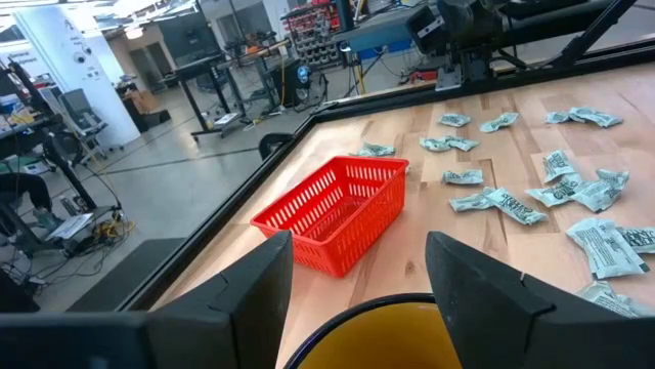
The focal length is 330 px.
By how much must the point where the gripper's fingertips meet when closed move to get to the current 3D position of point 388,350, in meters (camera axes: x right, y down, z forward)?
(0.021, 0.068, 0.068)

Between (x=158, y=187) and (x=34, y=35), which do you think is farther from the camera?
(x=34, y=35)

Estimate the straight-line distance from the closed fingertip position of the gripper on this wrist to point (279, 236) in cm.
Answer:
2.7

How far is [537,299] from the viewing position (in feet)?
0.20

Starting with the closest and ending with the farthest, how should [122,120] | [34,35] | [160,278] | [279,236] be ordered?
[279,236] < [160,278] < [34,35] < [122,120]

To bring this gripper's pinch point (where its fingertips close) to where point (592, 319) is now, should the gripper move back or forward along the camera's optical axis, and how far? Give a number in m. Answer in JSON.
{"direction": "back", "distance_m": 0.054}

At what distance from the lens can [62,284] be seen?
1.90 metres

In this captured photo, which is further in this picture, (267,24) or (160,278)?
(267,24)

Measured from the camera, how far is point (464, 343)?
82 millimetres

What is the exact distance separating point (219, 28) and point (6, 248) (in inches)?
111.86

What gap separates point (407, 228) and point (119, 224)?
8.066 feet

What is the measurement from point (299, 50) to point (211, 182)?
185.5 centimetres

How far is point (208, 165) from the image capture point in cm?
259.1

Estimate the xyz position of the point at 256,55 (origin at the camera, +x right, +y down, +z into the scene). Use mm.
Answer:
(-795, -1411, 3546)

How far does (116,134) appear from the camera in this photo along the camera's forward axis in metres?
3.89

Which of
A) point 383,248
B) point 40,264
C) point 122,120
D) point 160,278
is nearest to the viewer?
point 383,248

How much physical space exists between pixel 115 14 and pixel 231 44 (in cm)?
148.8

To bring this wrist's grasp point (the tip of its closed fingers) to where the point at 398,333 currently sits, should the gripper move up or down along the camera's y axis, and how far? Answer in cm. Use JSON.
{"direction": "down", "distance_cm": 6.0}

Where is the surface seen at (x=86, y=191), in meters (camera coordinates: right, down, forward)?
(-1.984, 0.030, 2.669)

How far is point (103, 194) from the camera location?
2.79 meters

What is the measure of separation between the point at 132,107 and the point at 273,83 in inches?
72.06

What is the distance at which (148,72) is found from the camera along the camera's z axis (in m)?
4.25

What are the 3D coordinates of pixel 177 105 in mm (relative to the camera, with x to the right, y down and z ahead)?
(-2115, -1139, 4563)

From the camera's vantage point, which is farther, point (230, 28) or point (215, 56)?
point (230, 28)

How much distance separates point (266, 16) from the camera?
371.7cm

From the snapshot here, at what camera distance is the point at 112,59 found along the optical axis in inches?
155.46

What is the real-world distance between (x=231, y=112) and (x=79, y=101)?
1592mm
